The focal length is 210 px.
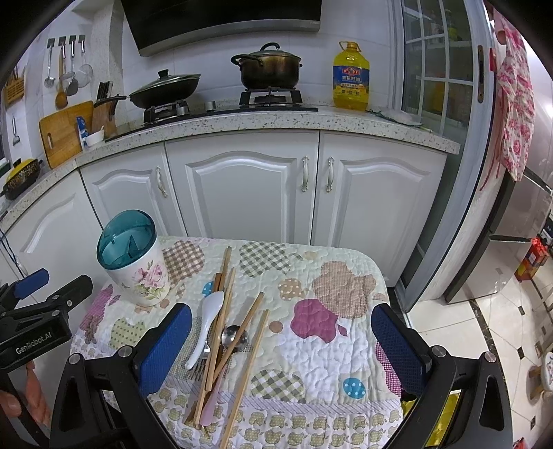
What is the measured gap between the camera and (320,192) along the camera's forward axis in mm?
607

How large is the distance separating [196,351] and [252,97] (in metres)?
0.832

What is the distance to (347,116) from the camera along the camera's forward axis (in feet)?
1.449

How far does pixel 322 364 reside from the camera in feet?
0.850

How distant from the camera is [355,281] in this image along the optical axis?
1.220 ft

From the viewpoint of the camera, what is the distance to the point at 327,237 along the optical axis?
717mm

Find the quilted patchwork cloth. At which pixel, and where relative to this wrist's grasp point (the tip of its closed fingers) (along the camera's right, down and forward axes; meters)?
[345,345], offset (0.098, 0.111, 0.150)

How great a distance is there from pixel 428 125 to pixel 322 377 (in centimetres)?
93.8

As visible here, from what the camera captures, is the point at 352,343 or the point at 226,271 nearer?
the point at 352,343

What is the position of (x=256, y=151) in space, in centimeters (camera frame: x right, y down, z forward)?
(-6.0, -25.2, 53.1)

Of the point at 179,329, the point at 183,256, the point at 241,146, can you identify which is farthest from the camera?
the point at 241,146

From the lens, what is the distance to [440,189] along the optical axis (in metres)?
0.588

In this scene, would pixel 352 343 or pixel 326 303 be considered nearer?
pixel 352 343

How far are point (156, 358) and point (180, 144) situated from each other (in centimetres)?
59.5

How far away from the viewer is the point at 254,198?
627 millimetres

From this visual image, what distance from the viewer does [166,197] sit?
62.0 cm

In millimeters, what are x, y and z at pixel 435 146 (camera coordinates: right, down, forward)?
(463, -290, 452)

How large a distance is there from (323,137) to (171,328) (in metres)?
0.549
